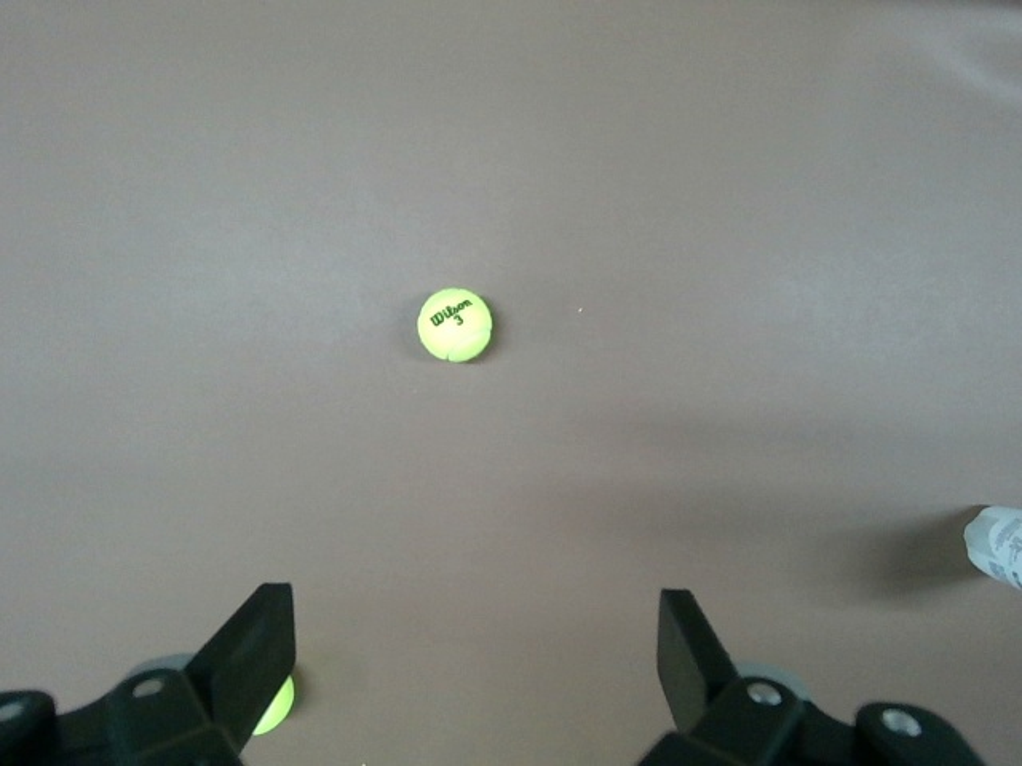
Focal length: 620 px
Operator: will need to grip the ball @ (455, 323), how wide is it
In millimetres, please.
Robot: 67 millimetres or so.
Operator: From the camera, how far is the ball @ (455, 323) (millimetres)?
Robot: 554 millimetres.
